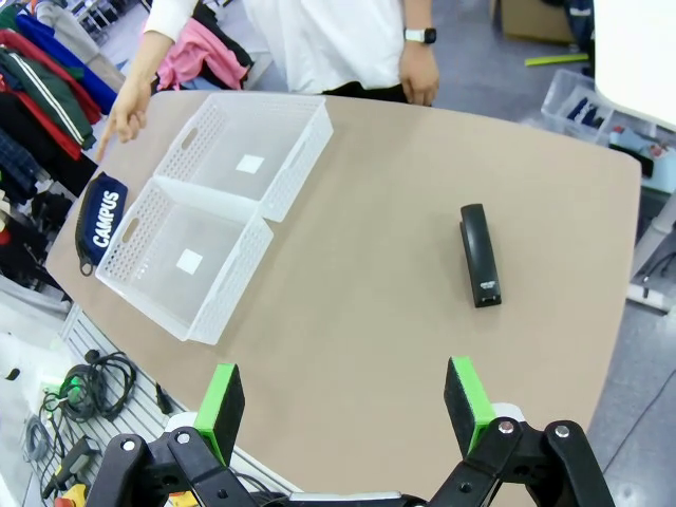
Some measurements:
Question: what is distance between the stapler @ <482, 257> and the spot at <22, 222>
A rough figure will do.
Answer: I'd say 323 centimetres.

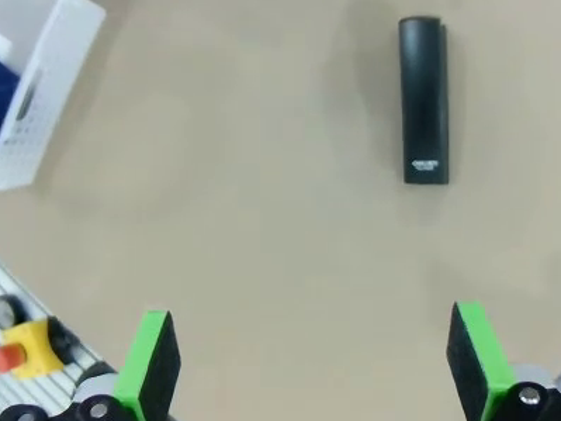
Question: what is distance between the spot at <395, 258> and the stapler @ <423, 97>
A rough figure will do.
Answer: I'd say 12 centimetres.

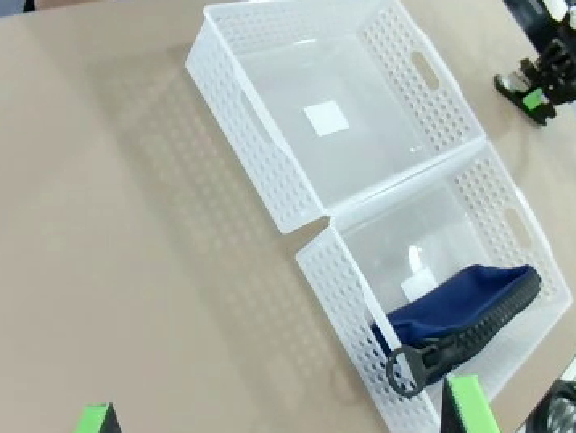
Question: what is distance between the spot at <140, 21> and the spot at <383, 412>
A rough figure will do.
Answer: I'd say 44 centimetres.

